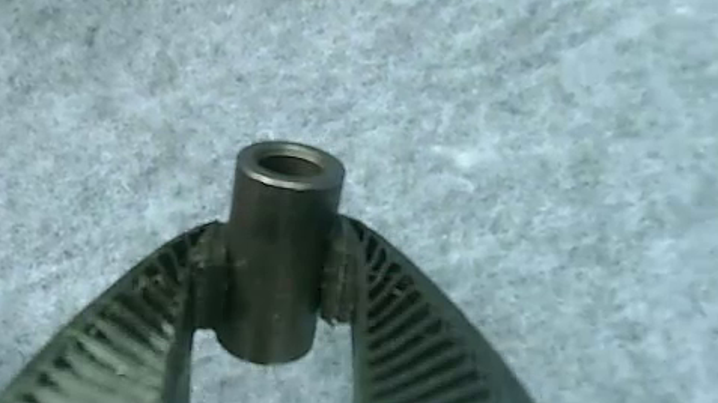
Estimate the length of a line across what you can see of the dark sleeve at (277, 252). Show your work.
Actual size ≈ 1.7 cm
Edges: (226, 244), (327, 261)
Size in pixels = √((327 - 226)² + (261 - 244)²) = 102 px
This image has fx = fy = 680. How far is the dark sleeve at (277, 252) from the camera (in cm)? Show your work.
Distance = focal length × actual size / size in pixels = 680 × 1.7 / 102 = 11.3 cm
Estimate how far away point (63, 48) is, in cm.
16.9
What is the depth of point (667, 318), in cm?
13.7
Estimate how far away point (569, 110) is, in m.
0.14
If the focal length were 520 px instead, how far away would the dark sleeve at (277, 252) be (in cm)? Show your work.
Distance = focal length × actual size / size in pixels = 520 × 1.7 / 102 = 8.7 cm
